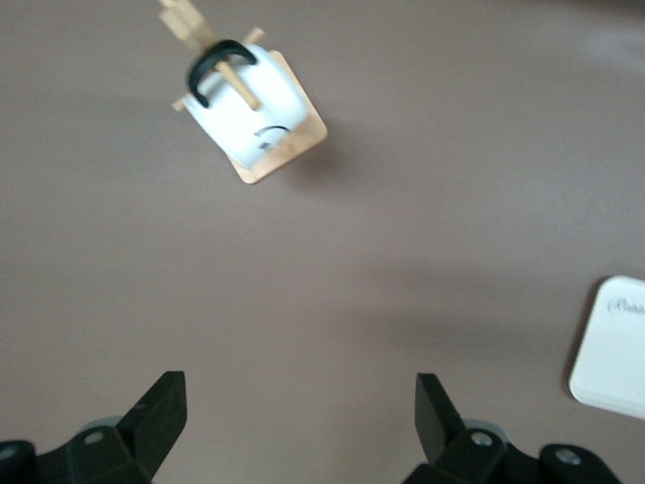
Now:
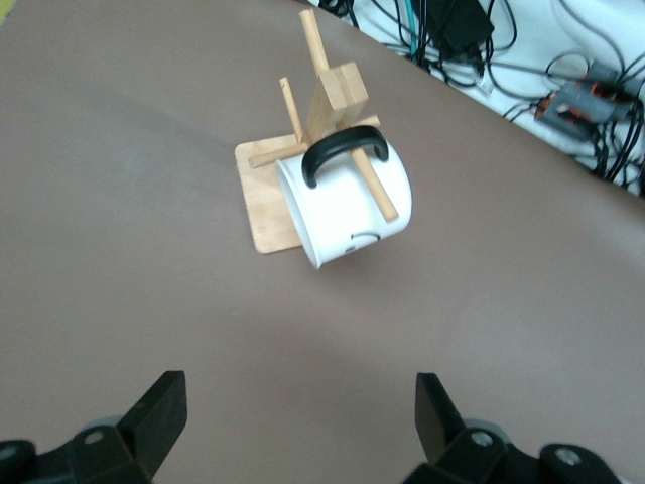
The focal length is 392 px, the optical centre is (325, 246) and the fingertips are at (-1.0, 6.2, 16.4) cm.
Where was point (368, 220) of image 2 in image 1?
[263, 117]
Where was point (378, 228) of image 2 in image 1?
[277, 120]
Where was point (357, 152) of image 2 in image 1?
[220, 66]
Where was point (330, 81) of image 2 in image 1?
[171, 18]
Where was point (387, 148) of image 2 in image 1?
[251, 53]
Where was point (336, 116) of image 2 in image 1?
[191, 43]
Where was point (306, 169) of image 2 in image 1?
[194, 95]
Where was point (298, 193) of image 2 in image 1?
[200, 116]
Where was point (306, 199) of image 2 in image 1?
[208, 118]
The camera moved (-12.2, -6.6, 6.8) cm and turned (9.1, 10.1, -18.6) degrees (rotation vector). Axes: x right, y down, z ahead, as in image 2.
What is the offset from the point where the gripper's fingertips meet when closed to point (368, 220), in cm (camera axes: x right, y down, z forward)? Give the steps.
Match in image 1: (263, 117)
Lens distortion: small
Without the rotation = (263, 117) rotated by (-9.1, -10.1, 18.6) degrees = (230, 155)
Parallax in x = 230 − 368 = -138 px
Pixels from centre = 230 − 325 = -95 px
Depth = (focal length × move right − pixels from centre × move ahead) ÷ parallax = (392 × (-12.2) − (-95) × 6.8) ÷ (-138) = (-4782.4 − (-646)) ÷ (-138) = -4136.4 ÷ (-138) = 30.0 cm
Right of the camera = (x − centre x) × depth ÷ focal length = (368 − 325) × 30.0 ÷ 392 = 3.3 cm
Down from the camera = (y − centre y) × depth ÷ focal length = (220 − 246) × 30.0 ÷ 392 = -2.0 cm
Offset = (right, down, depth) − fingertips = (3.3, -2.0, 30.0) − (-1.0, 6.2, 16.4) = (4.3, -8.2, 13.6) cm
Between the fingers? no
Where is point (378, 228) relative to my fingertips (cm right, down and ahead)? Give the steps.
Match in image 1: (277, 120)
Lens distortion: small
Without the rotation = (277, 120) rotated by (-9.1, -10.1, 18.6) degrees = (242, 163)
Parallax in x = 242 − 378 = -136 px
Pixels from centre = 242 − 325 = -83 px
Depth = (focal length × move right − pixels from centre × move ahead) ÷ parallax = (392 × (-12.2) − (-83) × 6.8) ÷ (-136) = (-4782.4 − (-564.4)) ÷ (-136) = -4218 ÷ (-136) = 31.0 cm
Right of the camera = (x − centre x) × depth ÷ focal length = (378 − 325) × 31.0 ÷ 392 = 4.2 cm
Down from the camera = (y − centre y) × depth ÷ focal length = (228 − 246) × 31.0 ÷ 392 = -1.4 cm
Offset = (right, down, depth) − fingertips = (4.2, -1.4, 31.0) − (-1.0, 6.2, 16.4) = (5.2, -7.6, 14.6) cm
Between the fingers? no
